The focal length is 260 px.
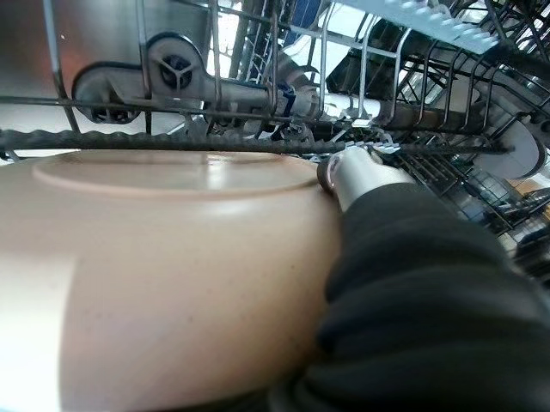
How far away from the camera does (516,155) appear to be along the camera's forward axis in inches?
11.44

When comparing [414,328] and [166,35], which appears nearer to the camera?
[414,328]

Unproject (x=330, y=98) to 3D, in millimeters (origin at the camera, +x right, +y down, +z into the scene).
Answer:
(46, -86, 200)

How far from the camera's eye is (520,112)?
283 millimetres

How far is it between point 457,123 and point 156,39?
30.0cm

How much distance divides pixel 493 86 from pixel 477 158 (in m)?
0.079

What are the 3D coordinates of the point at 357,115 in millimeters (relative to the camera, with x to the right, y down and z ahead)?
(71, -76, 211)

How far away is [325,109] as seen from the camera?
0.199 m

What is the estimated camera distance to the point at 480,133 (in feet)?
0.981

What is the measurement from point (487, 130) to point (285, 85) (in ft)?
0.849

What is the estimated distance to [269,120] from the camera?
18.1cm

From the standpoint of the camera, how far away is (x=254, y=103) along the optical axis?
18.5cm

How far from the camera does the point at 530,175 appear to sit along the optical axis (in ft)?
0.937

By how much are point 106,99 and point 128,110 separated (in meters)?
0.012

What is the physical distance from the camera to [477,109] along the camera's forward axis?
295 mm
